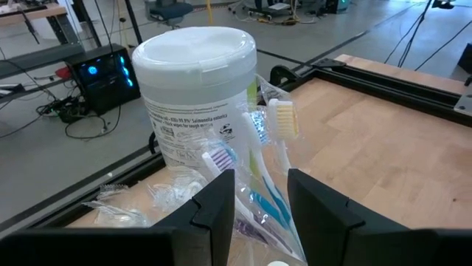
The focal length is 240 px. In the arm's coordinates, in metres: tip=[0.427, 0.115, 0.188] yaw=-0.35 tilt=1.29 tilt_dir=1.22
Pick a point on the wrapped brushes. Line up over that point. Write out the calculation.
Wrapped brushes: at (254, 215)
Spot straight below the gripper: below the image
Offset right in the image ≈ 0.000 m
Offset up in the image ≈ 0.038 m
Image right, in the arm's axes = (cos(yaw), sin(yaw)) = (cos(-0.35), sin(-0.35)) = (0.939, -0.343)
Image up, in the arm's axes = (-sin(yaw), cos(yaw)) = (0.343, 0.939)
Move = offset right × image right + offset up × image up = 0.000 × (0.939, -0.343) + 0.038 × (0.343, 0.939) = (0.013, 0.036) m
Target = tip + move = (0.427, 0.115) + (0.013, 0.036) = (0.440, 0.151) m
Distance to move = √(0.013² + 0.036²) = 0.038 m
Lined up before moving (within 0.02 m)? 0.038 ≥ 0.02, so no
